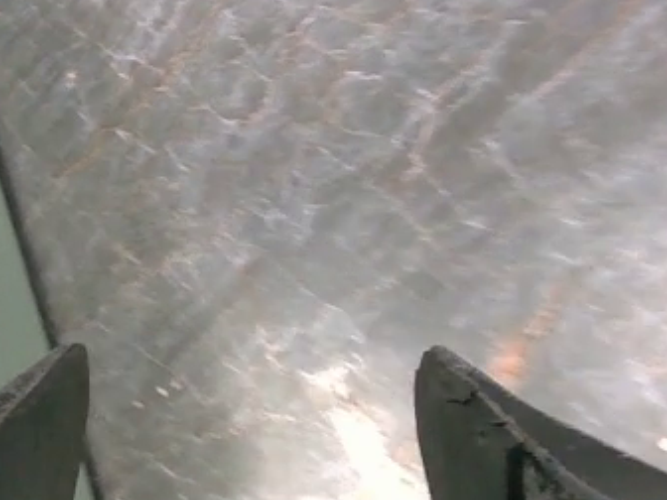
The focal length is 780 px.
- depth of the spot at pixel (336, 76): 28 centimeters
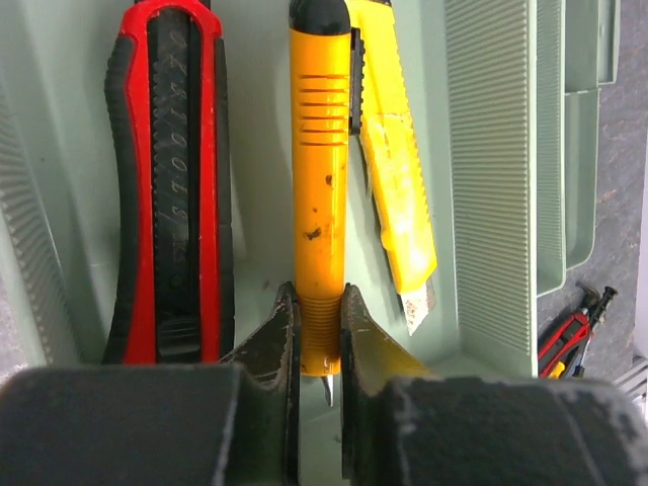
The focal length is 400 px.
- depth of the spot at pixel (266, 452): 6 centimeters
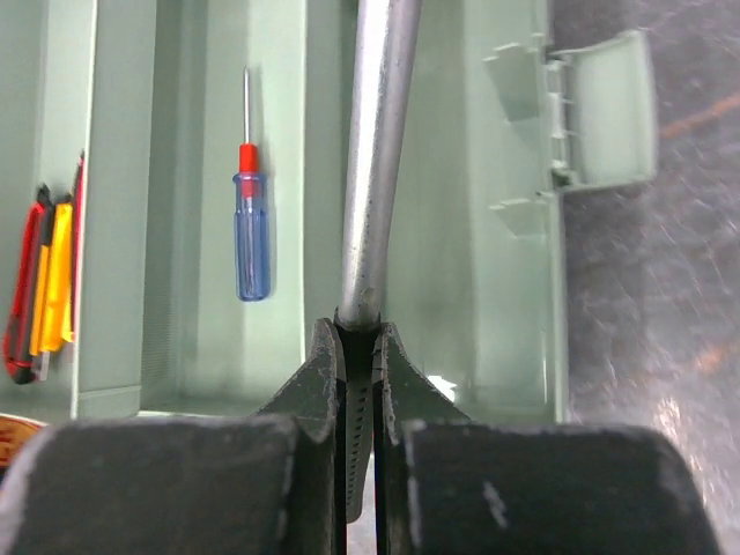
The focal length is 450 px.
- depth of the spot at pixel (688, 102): 33 centimeters
